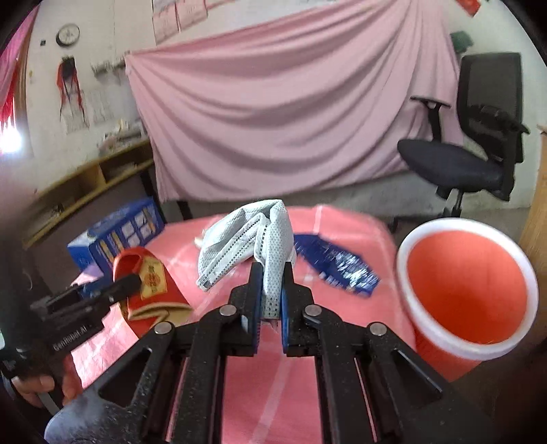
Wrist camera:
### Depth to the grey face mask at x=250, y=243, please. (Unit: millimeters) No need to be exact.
135

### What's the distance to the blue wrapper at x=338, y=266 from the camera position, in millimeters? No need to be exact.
198

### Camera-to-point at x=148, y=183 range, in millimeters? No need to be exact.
1364

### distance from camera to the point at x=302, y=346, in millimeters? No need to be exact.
66

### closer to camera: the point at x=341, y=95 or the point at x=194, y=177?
point at x=341, y=95

